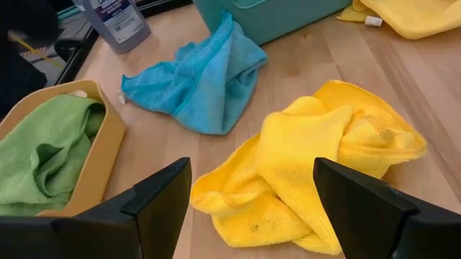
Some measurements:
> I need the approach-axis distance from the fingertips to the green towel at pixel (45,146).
5.5 inches
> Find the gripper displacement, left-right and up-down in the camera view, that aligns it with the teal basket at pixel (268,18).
1.6 inches right / 3.8 inches up
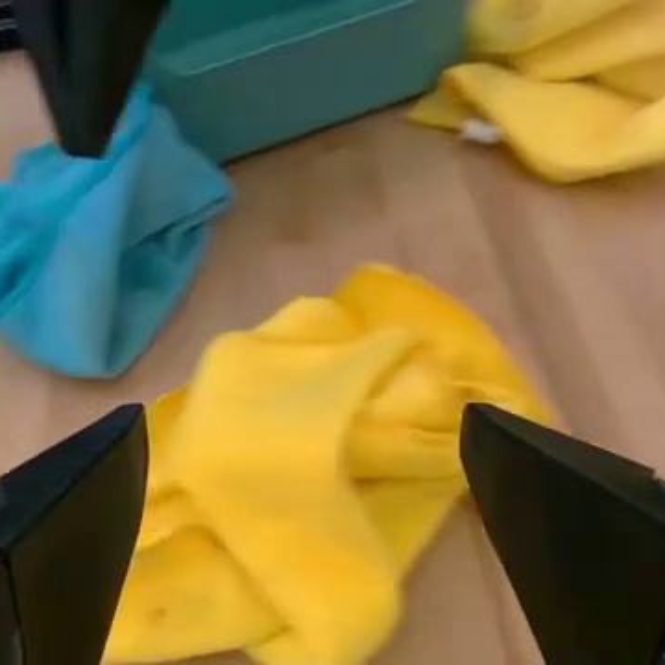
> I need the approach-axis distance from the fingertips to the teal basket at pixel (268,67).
11.1 inches
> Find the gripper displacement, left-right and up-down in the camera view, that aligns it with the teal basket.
0.0 inches left / 3.4 inches up
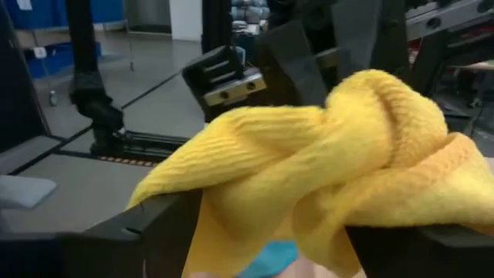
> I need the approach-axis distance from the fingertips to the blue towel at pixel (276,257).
6.0 inches
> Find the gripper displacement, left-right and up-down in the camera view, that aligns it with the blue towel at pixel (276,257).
1.0 inches right / 7.9 inches down
